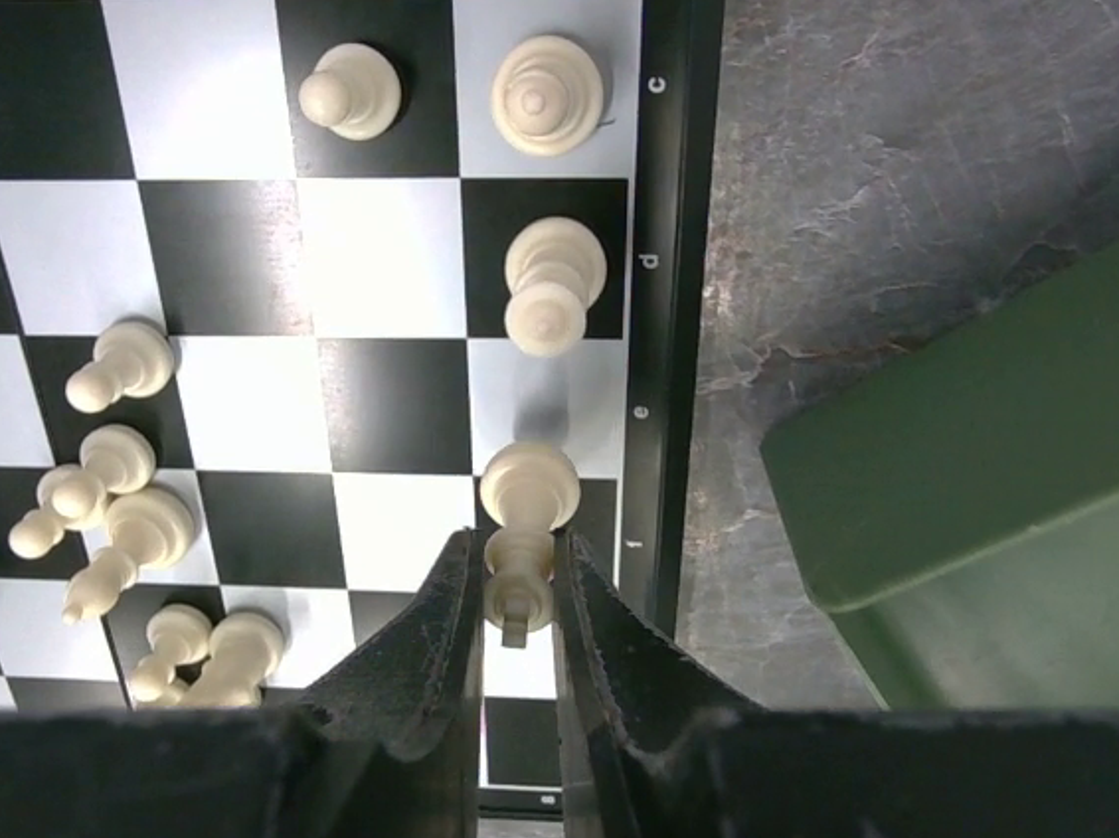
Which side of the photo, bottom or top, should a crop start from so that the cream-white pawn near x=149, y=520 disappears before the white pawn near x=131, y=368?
Bottom

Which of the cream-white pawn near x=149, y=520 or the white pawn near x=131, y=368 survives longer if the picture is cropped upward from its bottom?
The white pawn

